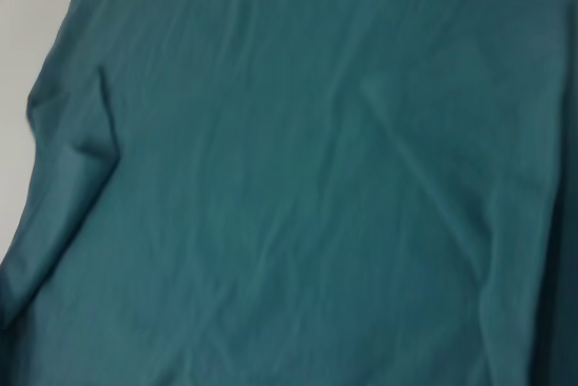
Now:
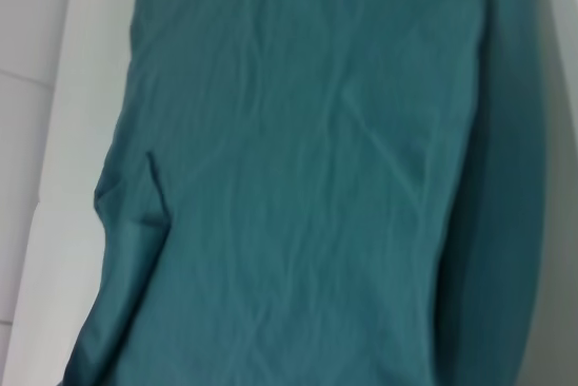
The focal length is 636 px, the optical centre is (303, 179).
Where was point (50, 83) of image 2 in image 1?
out of view
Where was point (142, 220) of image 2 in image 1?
[85, 147]
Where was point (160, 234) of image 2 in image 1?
[106, 168]
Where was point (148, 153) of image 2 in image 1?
[100, 69]
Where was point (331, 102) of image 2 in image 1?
[341, 79]
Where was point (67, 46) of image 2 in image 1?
out of view
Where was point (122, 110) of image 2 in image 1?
[70, 8]
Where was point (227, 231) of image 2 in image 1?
[192, 188]
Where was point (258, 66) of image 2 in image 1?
[252, 9]
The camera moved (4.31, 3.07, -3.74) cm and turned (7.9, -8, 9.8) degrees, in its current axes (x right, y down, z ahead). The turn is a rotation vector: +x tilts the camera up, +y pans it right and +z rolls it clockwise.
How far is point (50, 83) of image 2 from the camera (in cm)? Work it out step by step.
Same point in image 1: out of view, so can't triangulate
Depth ≈ 104.8 cm
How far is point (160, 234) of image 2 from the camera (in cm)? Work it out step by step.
Same point in image 1: (106, 168)
Lens distortion: small
Corrected for the turn = (106, 168) rotated by (-7.9, 8, -9.8) degrees = (206, 280)
Parallax in x = 206 − 160 = 46 px
Pixels from centre = 206 − 303 = -97 px
Depth = (focal length × move right − pixels from centre × move ahead) / parallax = (636 × 4.31 − (-97) × (-3.74)) / 46 = (2741.16 − 362.78) / 46 = 2378.38 / 46 = 51.7 cm
